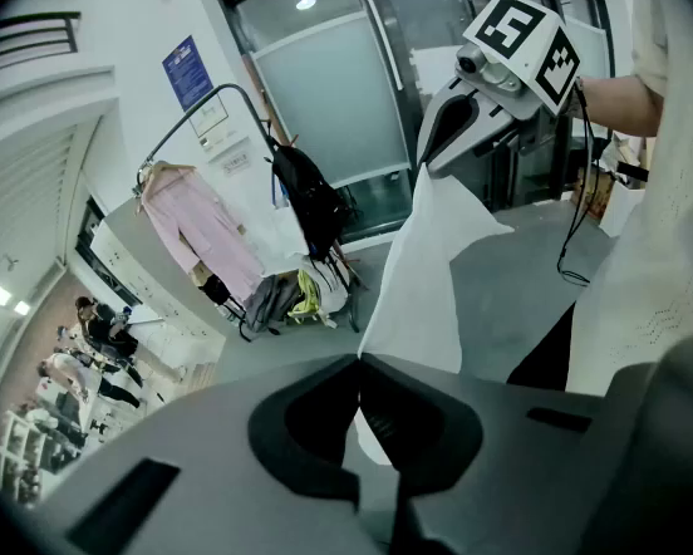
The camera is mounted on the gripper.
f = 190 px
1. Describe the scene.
Two grippers are in view with a piece of white fabric stretched between them, and a person's arm is near the one at the upper right. Behind them is a clothes rack with a pink garment and a black bag, beside glass doors. Several people are in the background on the left, and the view is tilted.
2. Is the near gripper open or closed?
Closed on the fabric
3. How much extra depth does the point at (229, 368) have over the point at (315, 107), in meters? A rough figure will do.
0.4
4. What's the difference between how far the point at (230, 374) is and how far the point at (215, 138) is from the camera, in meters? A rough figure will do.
0.5
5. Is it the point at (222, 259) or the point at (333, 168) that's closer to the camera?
point at (222, 259)
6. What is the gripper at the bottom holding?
A white cloth
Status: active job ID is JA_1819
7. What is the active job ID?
The active job ID is JA_1819.
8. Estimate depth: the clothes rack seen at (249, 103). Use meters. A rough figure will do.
0.6
